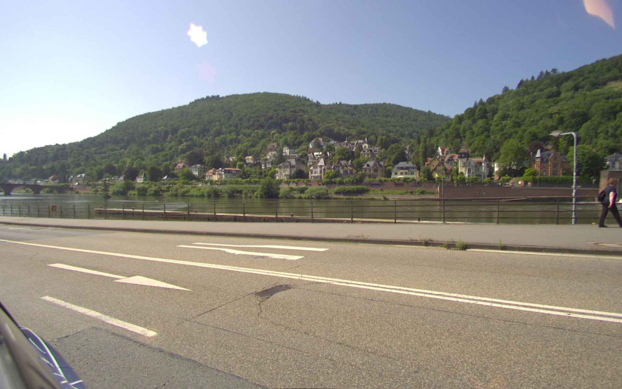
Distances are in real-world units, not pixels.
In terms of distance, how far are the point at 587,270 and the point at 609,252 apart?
93.0 inches

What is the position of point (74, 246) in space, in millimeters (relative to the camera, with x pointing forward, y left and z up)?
(11834, 8504, -1872)

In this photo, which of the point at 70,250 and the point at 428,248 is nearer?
the point at 428,248

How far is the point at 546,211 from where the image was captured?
40.5 feet

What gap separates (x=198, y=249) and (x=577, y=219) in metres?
13.8

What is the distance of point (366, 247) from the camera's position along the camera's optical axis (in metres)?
10.2

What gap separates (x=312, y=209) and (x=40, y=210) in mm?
25347

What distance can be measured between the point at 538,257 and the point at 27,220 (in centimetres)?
3401

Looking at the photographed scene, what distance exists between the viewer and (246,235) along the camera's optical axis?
13.5m

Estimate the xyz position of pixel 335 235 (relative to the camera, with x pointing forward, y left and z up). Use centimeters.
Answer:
(1228, -113, -156)

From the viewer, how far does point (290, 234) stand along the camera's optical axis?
42.6 ft

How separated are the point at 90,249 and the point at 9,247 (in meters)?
3.67

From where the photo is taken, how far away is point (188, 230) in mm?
15684

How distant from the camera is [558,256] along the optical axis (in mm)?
8116

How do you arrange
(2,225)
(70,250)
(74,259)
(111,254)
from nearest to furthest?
(74,259) → (111,254) → (70,250) → (2,225)

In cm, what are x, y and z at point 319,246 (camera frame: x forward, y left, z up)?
(1073, -44, -171)

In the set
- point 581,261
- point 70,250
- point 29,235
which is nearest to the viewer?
point 581,261

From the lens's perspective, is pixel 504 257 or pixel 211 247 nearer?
pixel 504 257

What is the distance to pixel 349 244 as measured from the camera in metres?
10.9

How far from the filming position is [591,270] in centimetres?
650

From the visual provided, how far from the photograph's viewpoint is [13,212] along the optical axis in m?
30.2

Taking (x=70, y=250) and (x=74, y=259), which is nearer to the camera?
(x=74, y=259)

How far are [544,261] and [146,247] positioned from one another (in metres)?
11.6
